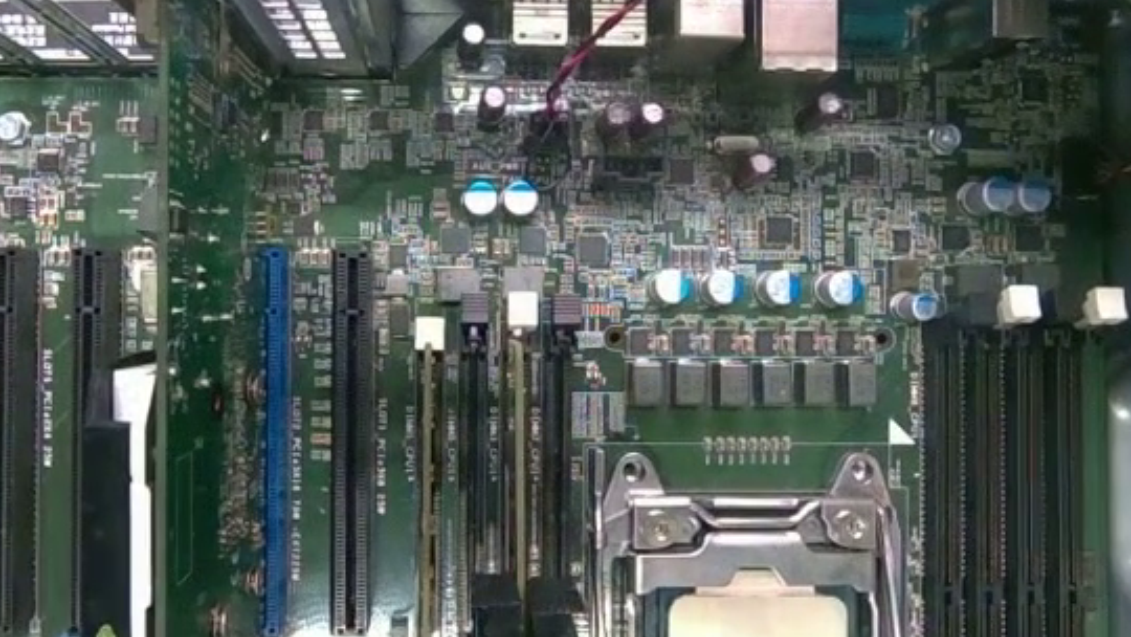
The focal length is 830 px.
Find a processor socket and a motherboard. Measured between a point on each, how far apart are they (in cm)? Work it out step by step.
Processor socket: pixel (767, 617), depth ~ 19.4 cm
Motherboard: pixel (744, 195), depth ~ 20.4 cm
Offset across the image ~ 10.0 cm
Depth offset = 20.4 - 19.4 = 1.0 cm
Straight-line distance = sqrt(offset across the image**2 + depth offset**2) = sqrt(10.0**2 + 1.0**2) = 10.0 cm
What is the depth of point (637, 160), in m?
0.201
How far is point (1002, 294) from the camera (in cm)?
19.0
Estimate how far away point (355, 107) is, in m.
0.203
